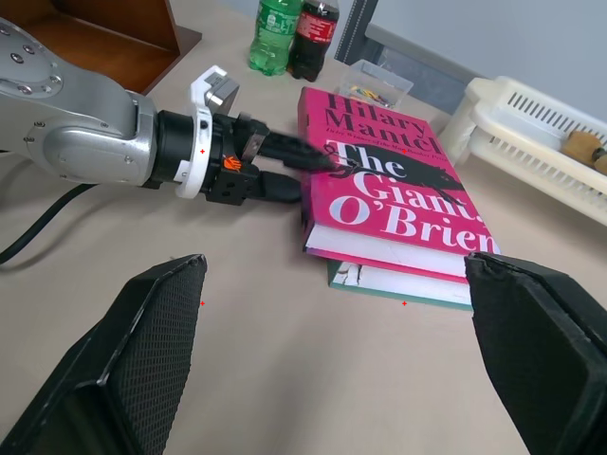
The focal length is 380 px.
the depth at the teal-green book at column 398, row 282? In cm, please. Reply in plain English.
Roughly 31.5 centimeters from the viewpoint.
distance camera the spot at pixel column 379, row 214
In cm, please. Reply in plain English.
It's roughly 29.5 centimeters from the lens.
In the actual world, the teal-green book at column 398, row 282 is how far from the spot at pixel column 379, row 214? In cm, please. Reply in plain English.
Looks like 6.3 centimeters.
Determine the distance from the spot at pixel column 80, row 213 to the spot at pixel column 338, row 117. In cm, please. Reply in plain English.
Somewhere around 25.8 centimeters.
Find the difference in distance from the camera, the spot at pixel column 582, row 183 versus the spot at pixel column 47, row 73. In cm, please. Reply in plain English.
19.6 centimeters farther.
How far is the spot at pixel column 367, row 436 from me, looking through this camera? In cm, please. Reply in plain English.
I'd estimate 22.2 centimeters.
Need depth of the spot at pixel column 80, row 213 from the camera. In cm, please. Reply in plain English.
The spot at pixel column 80, row 213 sits about 27.9 centimeters away.
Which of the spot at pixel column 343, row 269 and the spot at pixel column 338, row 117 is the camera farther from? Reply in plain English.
The spot at pixel column 338, row 117.
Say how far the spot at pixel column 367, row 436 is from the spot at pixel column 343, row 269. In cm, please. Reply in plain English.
It comes to 12.3 centimeters.
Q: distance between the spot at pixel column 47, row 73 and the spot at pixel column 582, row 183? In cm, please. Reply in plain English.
48.9 centimeters
